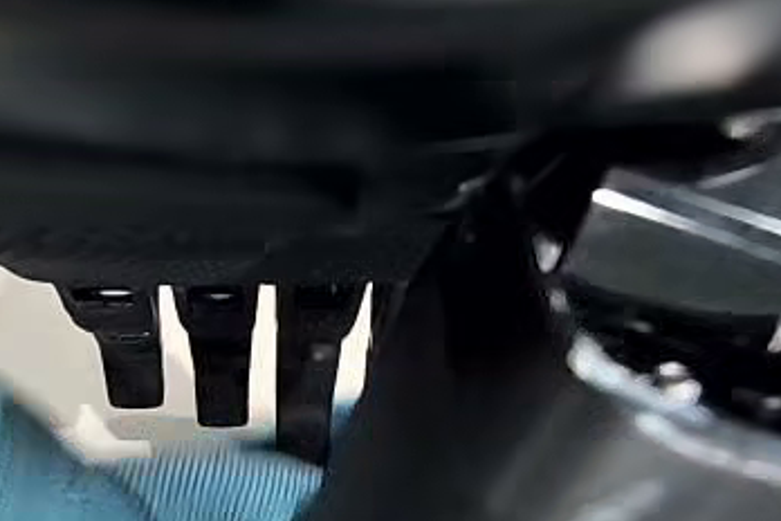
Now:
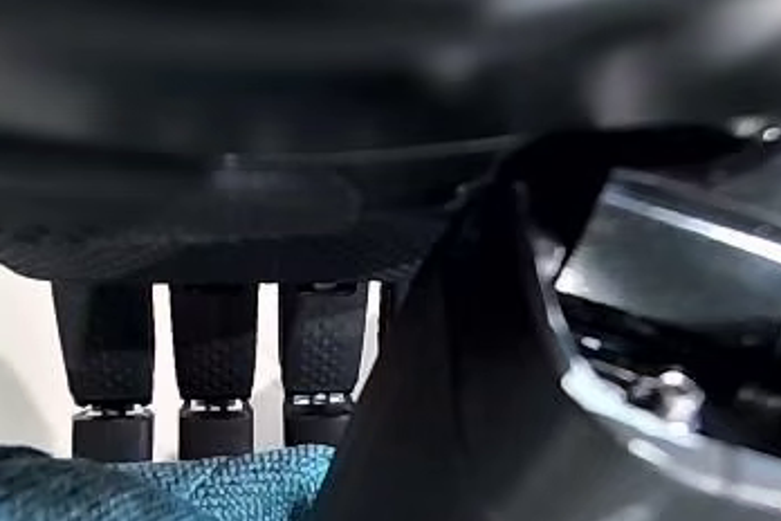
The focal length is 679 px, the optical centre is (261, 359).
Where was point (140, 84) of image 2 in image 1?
on the gripper
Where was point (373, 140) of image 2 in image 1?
on the gripper
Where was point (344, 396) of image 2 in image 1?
hidden
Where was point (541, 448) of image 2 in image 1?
on the gripper
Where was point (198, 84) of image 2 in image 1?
on the gripper
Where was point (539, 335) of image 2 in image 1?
on the gripper
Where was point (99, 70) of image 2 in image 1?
on the gripper
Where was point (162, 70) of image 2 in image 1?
on the gripper
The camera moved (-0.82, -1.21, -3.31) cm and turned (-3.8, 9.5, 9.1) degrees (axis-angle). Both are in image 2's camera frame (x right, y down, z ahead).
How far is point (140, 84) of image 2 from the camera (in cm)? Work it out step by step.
Match in image 1: it moves with the camera, so can't triangulate
Depth by eye ≈ 5.3 cm
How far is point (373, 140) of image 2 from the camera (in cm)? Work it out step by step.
Match in image 1: it moves with the camera, so can't triangulate
Depth by eye ≈ 5.6 cm
